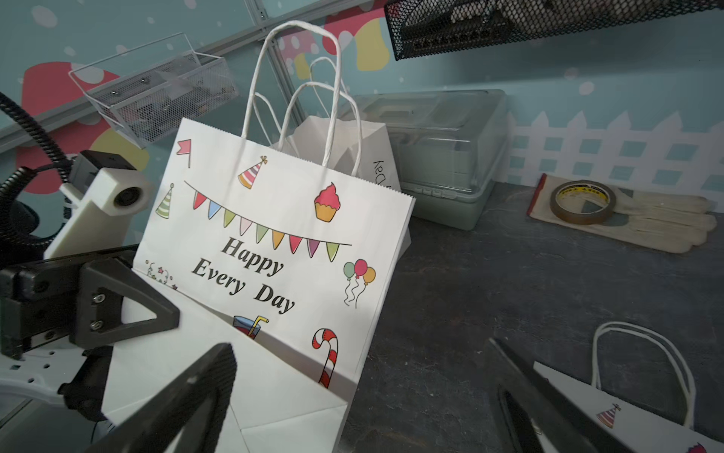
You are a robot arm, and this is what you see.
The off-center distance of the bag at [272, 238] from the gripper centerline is 68 mm to the left.
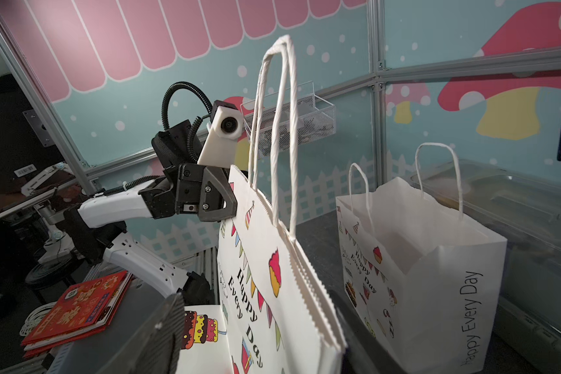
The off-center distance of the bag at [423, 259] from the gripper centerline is 227 mm to the right.
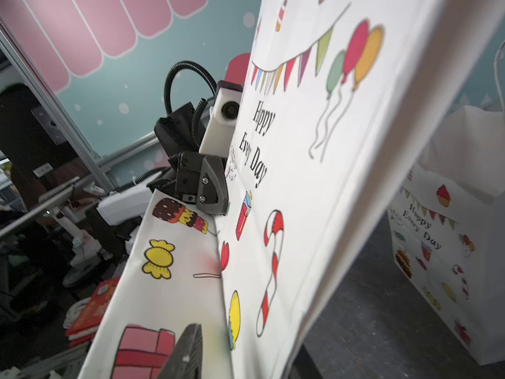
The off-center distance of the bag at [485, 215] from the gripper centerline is 247 mm to the right.
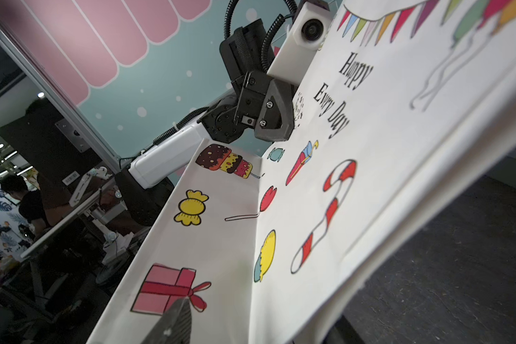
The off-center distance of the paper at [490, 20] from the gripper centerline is 58 mm to the right.
